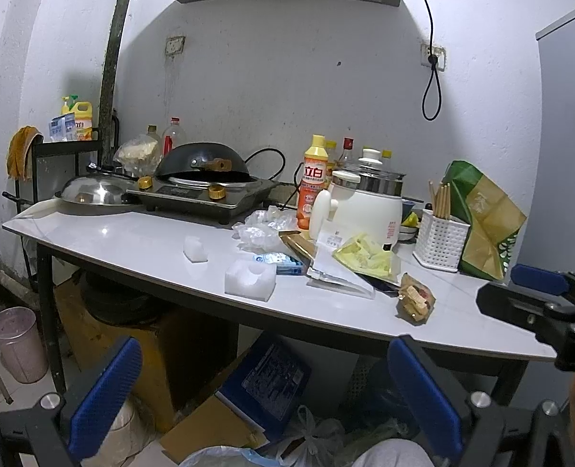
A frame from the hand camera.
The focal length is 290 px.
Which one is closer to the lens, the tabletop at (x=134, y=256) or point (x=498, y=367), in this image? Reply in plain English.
Point (x=498, y=367) is closest.
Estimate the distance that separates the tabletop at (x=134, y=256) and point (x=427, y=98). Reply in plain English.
Close to 0.987 meters.
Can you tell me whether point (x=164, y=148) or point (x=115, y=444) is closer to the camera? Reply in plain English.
Closer: point (x=115, y=444)
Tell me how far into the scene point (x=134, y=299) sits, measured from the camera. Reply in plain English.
I'd estimate 0.583 meters.
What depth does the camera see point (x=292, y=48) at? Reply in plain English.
Point (x=292, y=48) sits about 0.913 meters away.
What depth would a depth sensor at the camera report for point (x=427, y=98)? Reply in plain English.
It's roughly 0.851 meters from the lens.
